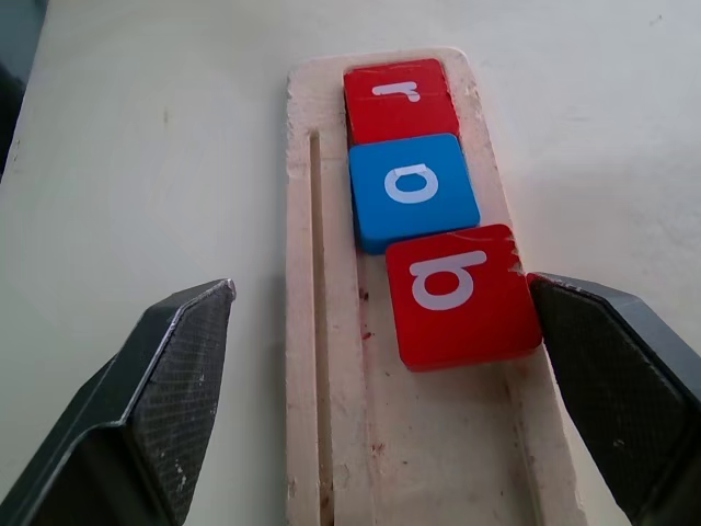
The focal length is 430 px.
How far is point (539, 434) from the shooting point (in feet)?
0.304

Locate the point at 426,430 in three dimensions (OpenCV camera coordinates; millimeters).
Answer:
(18, 37, 97)

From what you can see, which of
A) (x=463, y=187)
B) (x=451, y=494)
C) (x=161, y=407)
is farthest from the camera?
(x=463, y=187)

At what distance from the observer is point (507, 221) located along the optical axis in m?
0.114

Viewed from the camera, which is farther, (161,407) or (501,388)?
(501,388)

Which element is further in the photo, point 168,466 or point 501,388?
point 501,388

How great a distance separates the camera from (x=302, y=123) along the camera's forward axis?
13.6cm

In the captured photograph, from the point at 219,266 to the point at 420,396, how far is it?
0.210 feet

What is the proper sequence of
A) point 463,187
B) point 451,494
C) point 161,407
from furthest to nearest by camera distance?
point 463,187 > point 451,494 > point 161,407

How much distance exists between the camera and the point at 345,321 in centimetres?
10.7

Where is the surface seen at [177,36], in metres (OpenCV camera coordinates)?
(-0.065, -0.088, 0.166)

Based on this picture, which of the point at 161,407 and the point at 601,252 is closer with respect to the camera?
the point at 161,407

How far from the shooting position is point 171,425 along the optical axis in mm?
63

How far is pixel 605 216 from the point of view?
0.387ft

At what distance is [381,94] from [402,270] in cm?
5.8

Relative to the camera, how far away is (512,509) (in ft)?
0.291

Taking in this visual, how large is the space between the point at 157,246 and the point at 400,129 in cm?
7.8

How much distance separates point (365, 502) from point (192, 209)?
9.3 centimetres

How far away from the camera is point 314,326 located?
0.107 meters

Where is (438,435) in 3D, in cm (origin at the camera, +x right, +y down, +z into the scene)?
(2.1, 3.8, 9.6)

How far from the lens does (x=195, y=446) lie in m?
0.071

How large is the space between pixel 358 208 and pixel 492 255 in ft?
0.117
